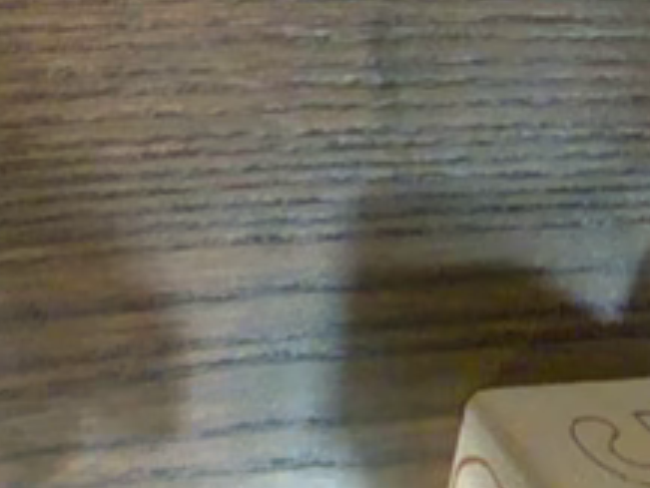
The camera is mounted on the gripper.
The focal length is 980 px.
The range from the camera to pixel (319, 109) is 9.6 centimeters.
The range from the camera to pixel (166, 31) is 8.8 centimeters.
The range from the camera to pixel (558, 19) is 10.0 centimeters.
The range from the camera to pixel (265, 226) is 9.9 centimeters.
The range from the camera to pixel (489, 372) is 11.5 centimeters.
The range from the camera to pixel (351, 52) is 9.4 centimeters.
